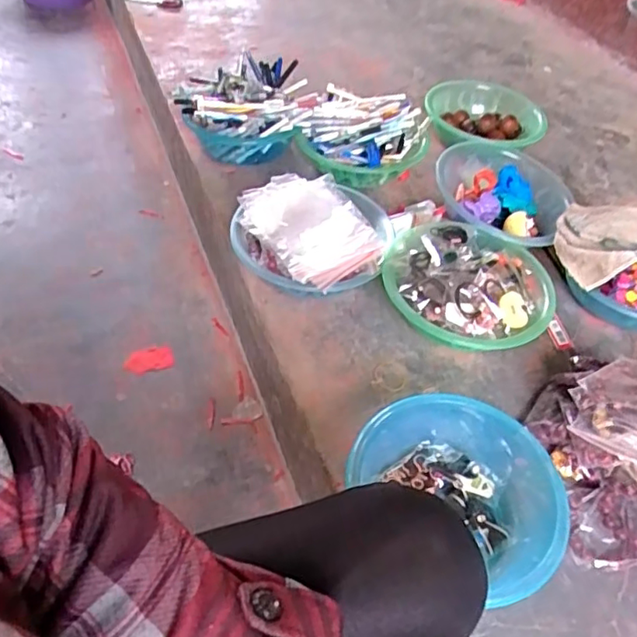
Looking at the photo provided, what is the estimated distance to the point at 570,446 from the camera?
2.288 feet

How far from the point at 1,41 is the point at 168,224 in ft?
3.540

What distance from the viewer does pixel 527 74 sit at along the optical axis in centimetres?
138.7

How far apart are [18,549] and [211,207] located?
0.848 meters

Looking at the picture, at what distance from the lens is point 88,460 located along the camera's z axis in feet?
0.998

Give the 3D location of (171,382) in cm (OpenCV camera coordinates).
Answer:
(-24.6, 10.7, 97.3)

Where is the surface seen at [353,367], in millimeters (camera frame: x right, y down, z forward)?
(47, 66, 778)

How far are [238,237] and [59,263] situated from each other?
0.488 m

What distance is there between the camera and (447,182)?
1.005m

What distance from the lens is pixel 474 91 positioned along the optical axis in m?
1.180

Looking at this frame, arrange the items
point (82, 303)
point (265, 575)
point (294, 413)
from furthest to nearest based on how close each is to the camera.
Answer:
point (82, 303)
point (294, 413)
point (265, 575)

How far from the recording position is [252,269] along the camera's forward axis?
32.16 inches

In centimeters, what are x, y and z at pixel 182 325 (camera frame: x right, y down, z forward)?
(-24.7, 1.3, 106.2)

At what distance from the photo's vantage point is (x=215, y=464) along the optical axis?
87.8 centimetres

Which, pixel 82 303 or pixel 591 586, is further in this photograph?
pixel 82 303

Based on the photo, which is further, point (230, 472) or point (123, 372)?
point (123, 372)

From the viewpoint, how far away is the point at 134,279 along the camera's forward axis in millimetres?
1132

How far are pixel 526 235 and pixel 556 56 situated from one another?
0.841 metres

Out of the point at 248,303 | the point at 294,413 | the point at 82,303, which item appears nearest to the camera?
the point at 294,413

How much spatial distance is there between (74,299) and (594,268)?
89.4 cm

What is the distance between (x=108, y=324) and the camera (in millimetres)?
1045

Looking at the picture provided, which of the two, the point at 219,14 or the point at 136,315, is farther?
the point at 219,14

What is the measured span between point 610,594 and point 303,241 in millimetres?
544
